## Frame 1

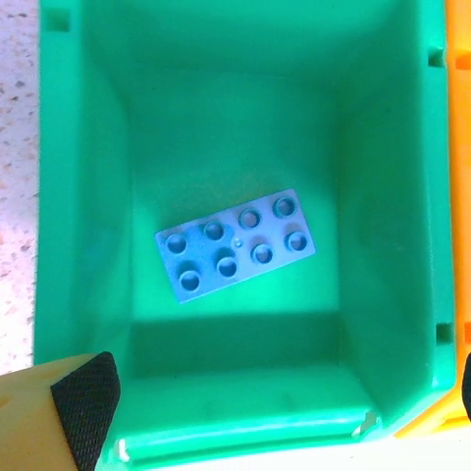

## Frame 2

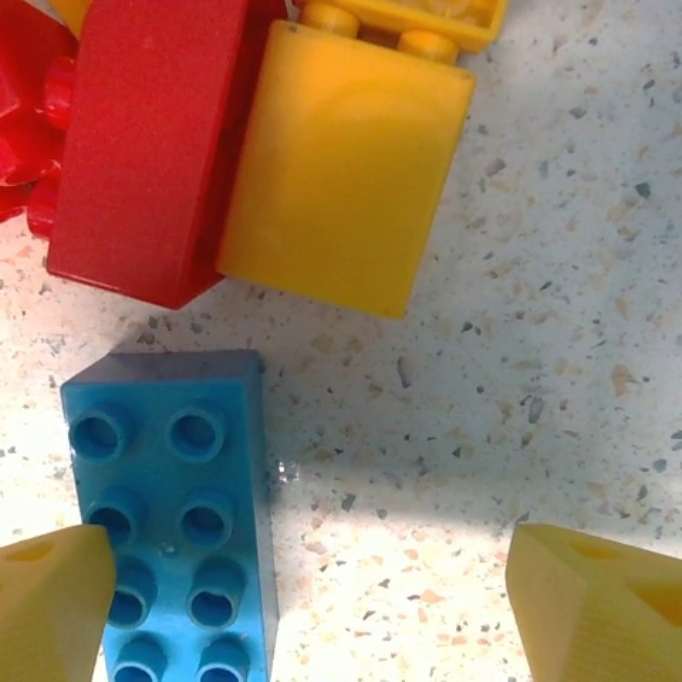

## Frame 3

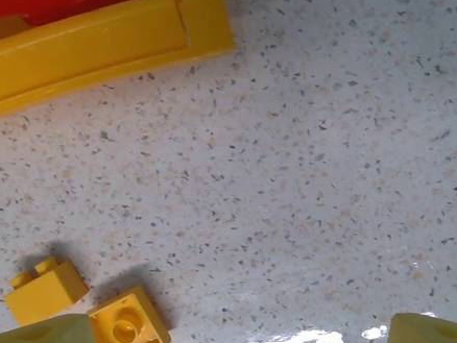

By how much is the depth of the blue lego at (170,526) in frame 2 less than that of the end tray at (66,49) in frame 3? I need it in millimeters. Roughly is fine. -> 42 mm.
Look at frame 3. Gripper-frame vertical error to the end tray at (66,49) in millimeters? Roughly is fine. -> Up 51 mm.
